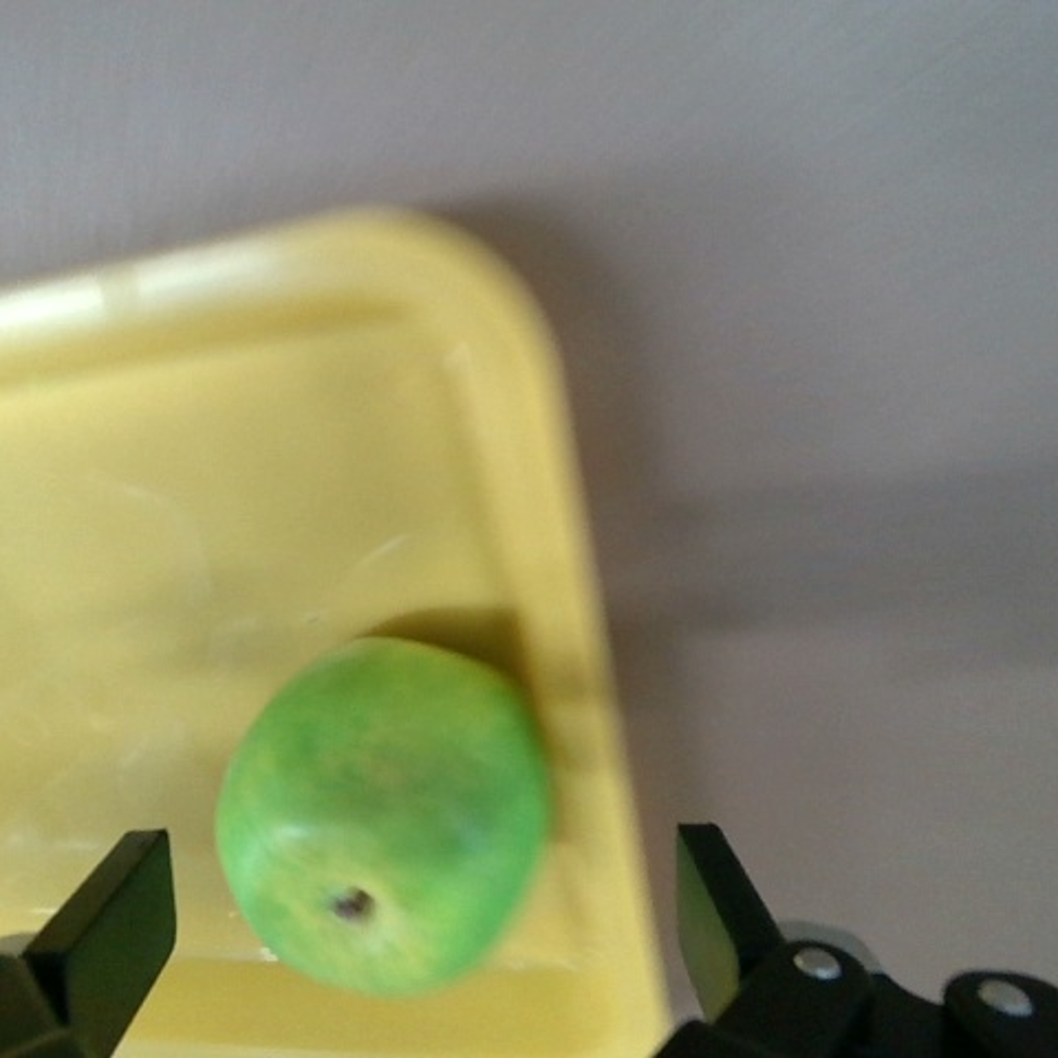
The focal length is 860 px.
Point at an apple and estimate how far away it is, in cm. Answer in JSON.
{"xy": [384, 818], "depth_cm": 17.6}
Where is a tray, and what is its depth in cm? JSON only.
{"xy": [102, 508], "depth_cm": 23.0}
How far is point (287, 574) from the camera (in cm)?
22.8
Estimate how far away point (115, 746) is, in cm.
27.0
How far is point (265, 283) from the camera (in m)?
0.166
